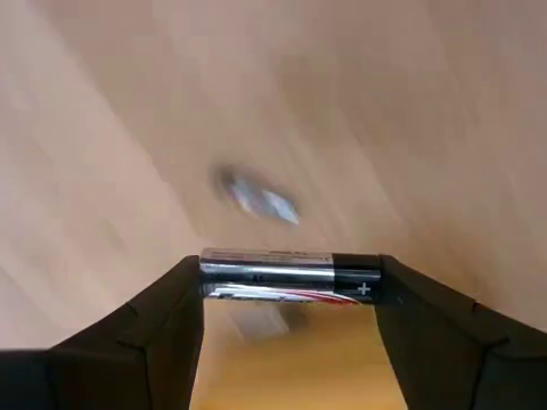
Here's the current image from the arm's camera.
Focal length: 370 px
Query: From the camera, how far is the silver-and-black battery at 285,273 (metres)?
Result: 0.095 metres
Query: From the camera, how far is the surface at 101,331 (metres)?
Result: 0.061 metres
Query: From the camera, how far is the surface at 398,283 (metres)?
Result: 0.088 metres
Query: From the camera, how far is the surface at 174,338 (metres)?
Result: 0.071 metres
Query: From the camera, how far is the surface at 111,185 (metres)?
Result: 0.198 metres
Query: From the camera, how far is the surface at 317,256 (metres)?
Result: 0.098 metres
